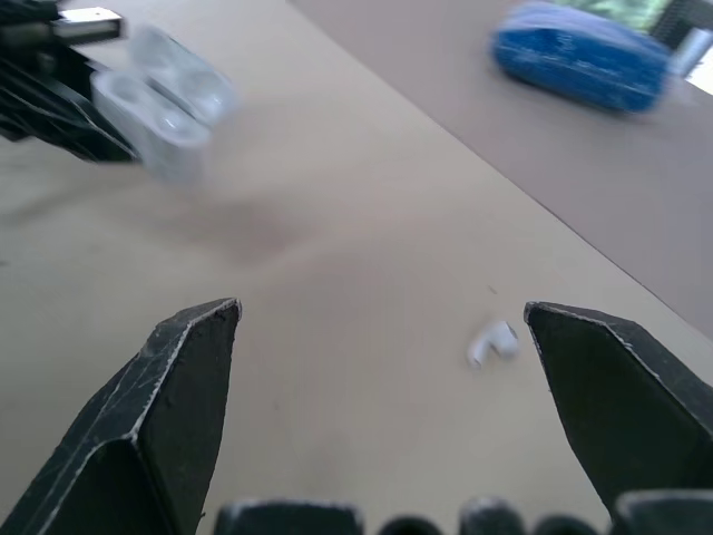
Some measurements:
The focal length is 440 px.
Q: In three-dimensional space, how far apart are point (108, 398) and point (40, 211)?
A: about 0.204 metres
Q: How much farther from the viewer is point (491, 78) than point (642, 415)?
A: about 0.348 metres
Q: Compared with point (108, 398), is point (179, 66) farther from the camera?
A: yes
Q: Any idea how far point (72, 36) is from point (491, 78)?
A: about 0.345 metres
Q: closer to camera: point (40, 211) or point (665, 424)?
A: point (665, 424)
